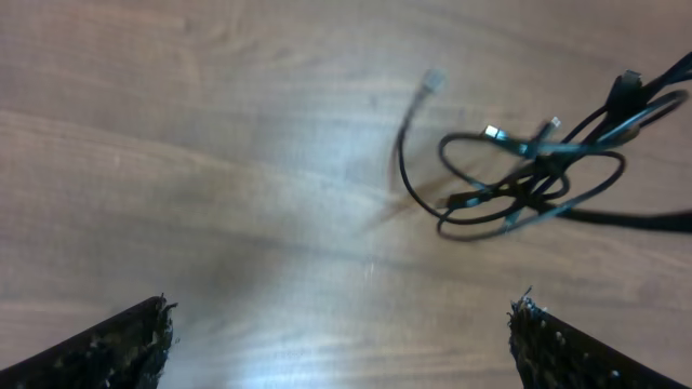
Input: I want to know how far the surface at (154, 233) is from the camera. Reply in plain English.
Output: Depth: 33.8 centimetres.
Input: Distance of the surface at (296, 77) from the lens? Reply in plain English.
Output: Maybe 35.8 centimetres.
Input: distance from camera to the surface at (492, 83)? Reply in plain English.
Output: Roughly 40.2 centimetres.
Input: Depth to the surface at (410, 183), please. Reply in plain English.
Output: It's about 38.7 centimetres away.
Input: What depth does the camera see the surface at (197, 269) at? Reply in plain English.
Output: Maybe 34.7 centimetres.
Input: camera to the surface at (319, 201) distance pls
Reply in plain English.
Output: The depth is 36.8 centimetres.
Input: Report the depth value at the surface at (118, 298). Reply in plain English.
Output: The camera is 33.4 centimetres from the surface at (118, 298).
Input: How much distance lies between the surface at (492, 83) and the surface at (197, 269), point to point? Reply in plain English.
Output: About 37.8 centimetres apart.
